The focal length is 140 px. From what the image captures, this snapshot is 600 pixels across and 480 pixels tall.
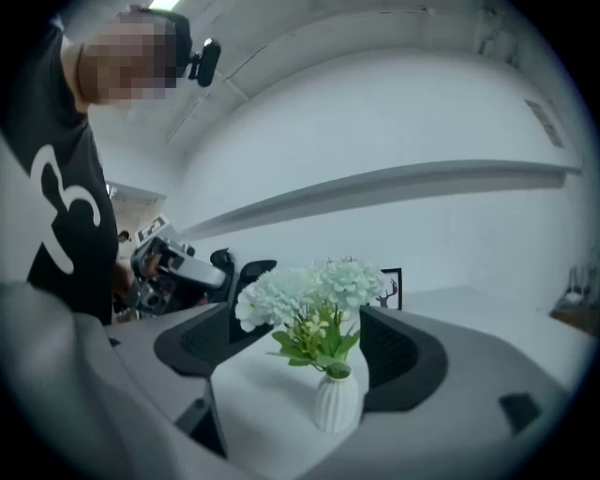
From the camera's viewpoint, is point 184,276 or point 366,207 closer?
point 184,276

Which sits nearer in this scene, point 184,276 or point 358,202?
point 184,276

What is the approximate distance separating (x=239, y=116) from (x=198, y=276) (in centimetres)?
207.6

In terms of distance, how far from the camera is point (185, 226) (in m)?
1.66

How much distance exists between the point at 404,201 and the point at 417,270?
0.43 meters

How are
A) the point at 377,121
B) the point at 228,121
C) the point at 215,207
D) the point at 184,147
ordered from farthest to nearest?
the point at 184,147 → the point at 228,121 → the point at 215,207 → the point at 377,121

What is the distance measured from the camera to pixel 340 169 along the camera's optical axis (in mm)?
796

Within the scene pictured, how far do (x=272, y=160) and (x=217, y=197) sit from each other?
70.7 cm

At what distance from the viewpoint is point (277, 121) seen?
1.07 meters

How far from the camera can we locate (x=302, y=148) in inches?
36.71

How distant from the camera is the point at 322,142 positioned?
33.99 inches

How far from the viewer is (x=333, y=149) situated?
32.55 inches

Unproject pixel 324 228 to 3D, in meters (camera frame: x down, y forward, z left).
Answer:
(-0.078, 0.969, -0.218)

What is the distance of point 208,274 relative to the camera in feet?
0.51

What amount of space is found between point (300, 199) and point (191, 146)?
2.53 meters

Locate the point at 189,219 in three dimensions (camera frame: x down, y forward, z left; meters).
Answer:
(-0.258, 1.610, 1.357)

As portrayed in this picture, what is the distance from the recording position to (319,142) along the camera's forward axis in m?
0.88

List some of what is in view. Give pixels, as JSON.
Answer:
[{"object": "white ribbed vase", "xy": [337, 402]}]
